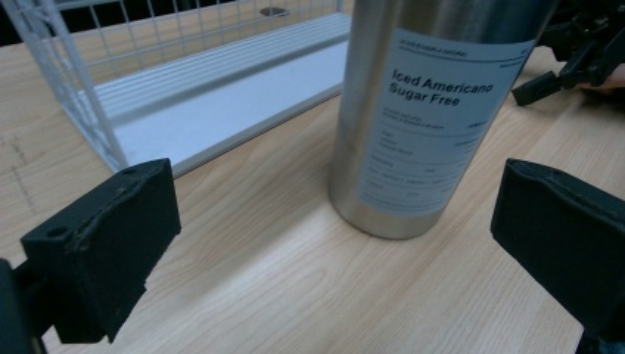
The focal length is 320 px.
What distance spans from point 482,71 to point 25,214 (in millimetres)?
288

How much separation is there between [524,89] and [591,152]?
0.301 ft

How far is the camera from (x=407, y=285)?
0.197 m

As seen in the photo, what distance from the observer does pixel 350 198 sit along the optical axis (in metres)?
0.212

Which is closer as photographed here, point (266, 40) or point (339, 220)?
point (339, 220)

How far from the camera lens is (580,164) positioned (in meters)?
0.291

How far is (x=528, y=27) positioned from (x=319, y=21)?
1.267ft

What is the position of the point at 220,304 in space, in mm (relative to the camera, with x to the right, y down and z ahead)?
(-53, 73, 183)

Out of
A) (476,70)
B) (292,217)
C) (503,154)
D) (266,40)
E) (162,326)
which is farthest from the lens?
(266,40)

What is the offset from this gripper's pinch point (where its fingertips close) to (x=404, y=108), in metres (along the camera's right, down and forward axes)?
(0.034, -0.035, 0.042)

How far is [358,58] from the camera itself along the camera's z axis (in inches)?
6.24

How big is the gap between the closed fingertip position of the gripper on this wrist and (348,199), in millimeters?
105

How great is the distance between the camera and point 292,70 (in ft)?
1.156

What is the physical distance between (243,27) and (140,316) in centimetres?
41.1

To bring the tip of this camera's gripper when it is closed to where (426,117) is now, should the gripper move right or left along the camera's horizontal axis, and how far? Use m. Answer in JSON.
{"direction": "right", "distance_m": 0.044}

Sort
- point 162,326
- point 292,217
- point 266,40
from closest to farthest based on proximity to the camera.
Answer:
point 162,326, point 292,217, point 266,40

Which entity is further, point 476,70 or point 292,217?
point 292,217

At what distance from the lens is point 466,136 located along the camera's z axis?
16.1cm

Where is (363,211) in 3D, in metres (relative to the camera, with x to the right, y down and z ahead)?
(0.033, 0.022, 0.210)

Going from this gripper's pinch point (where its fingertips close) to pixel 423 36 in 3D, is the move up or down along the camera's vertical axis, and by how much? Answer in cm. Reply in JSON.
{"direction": "up", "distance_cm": 6.0}

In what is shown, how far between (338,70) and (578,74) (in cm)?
23.9

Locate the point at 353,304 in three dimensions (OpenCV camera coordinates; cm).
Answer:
(2.4, 7.4, 18.7)

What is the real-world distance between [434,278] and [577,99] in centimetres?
33.7

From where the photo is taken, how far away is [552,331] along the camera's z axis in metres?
0.183

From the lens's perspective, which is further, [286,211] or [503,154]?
[503,154]

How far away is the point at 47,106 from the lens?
0.304 meters

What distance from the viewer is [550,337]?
0.592ft
